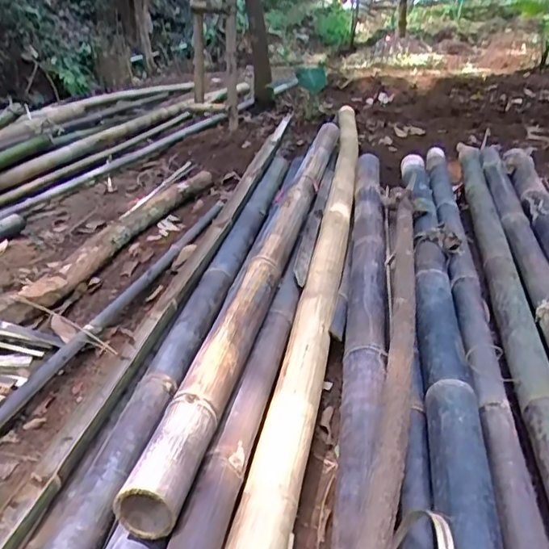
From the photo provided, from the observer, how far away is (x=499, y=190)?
5.811ft

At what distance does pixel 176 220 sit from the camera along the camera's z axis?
1.860 metres

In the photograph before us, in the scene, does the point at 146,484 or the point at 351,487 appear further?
the point at 351,487

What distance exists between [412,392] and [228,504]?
35.8 centimetres

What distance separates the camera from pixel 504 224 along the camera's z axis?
154.5 centimetres

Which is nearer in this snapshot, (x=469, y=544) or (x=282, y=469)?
(x=469, y=544)

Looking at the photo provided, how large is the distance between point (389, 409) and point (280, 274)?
495mm

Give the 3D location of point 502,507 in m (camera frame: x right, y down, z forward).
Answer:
(0.315, 0.322, 0.794)

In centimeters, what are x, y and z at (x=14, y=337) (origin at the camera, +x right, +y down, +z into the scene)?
(-57.8, 14.1, 127.4)

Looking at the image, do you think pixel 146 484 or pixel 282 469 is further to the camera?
pixel 282 469

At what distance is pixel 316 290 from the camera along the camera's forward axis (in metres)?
1.281

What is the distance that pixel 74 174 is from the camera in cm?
247.0

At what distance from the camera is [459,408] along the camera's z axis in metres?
0.913

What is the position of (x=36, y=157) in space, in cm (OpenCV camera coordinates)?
(-100.5, -49.6, 242.5)

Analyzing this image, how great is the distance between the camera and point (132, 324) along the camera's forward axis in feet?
4.537

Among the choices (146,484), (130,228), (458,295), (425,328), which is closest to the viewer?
(146,484)

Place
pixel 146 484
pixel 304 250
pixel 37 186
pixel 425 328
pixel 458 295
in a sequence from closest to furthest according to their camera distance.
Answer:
pixel 146 484, pixel 425 328, pixel 458 295, pixel 304 250, pixel 37 186

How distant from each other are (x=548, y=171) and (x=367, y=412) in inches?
59.52

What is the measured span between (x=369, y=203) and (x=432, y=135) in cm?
103.2

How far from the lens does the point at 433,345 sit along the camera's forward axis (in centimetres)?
105.2

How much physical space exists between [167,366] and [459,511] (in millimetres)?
546

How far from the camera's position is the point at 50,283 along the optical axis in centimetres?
142.6

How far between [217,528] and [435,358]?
49.6cm
